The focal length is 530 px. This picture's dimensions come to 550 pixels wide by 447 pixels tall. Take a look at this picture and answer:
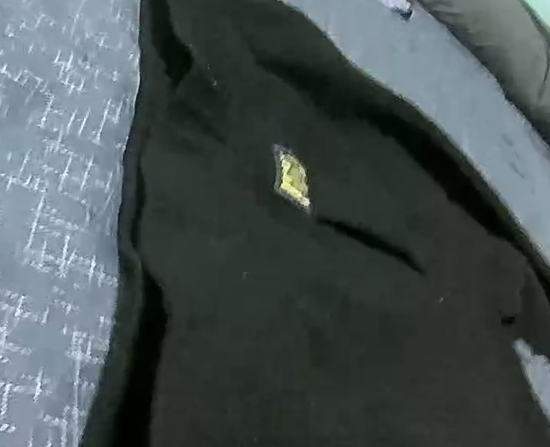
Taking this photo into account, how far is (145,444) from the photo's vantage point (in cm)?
14.1

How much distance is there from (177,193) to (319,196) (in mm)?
99

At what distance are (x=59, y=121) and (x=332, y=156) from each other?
0.558ft

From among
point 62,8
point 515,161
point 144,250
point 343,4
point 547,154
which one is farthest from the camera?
point 547,154

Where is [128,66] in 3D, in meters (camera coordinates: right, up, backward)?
(-0.066, 0.078, -0.242)

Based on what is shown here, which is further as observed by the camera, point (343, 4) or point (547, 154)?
point (547, 154)

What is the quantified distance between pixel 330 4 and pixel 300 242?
1.243 ft

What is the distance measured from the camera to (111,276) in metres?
0.17

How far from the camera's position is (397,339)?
0.27 metres

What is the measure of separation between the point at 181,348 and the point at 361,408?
0.319 feet

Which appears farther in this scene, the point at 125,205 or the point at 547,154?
the point at 547,154

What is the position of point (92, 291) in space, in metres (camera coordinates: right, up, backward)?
(-0.059, -0.022, -0.164)

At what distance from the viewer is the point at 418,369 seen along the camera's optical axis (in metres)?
0.27

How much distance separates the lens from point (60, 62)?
8.33 inches

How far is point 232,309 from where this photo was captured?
0.19 m

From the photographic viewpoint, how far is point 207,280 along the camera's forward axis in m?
0.19

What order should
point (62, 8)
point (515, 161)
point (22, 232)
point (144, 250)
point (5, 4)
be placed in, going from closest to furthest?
point (22, 232)
point (144, 250)
point (5, 4)
point (62, 8)
point (515, 161)

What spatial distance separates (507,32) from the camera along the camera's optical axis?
40.47 inches

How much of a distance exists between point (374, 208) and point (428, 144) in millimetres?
97

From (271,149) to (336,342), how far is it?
0.10m

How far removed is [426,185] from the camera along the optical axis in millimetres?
390

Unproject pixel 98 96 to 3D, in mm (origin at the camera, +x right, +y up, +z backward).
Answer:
(-73, 57, -216)

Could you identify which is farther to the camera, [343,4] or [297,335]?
[343,4]
